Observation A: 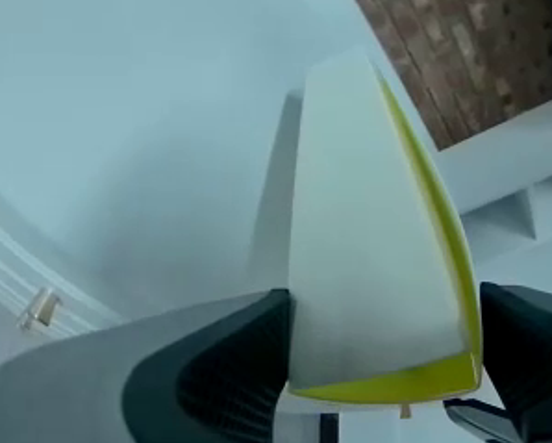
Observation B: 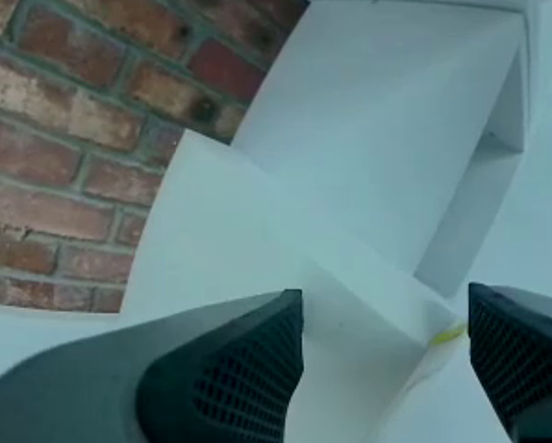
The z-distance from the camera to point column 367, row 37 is 18.4 cm.
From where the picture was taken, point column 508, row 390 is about 5.9 cm away.
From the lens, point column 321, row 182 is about 20.4 cm away.
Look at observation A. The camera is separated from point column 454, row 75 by 54.5 cm.
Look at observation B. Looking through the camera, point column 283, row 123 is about 24.2 cm away.
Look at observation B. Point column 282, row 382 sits 8.9 cm from the camera.
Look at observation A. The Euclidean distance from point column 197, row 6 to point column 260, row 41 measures 9.7 cm.
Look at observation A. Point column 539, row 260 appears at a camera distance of 59.0 cm.
